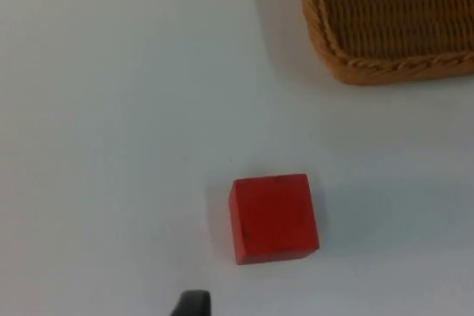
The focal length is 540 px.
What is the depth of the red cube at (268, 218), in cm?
36.0
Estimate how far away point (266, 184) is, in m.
0.343
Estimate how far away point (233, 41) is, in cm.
43.0
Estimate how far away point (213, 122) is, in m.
0.407
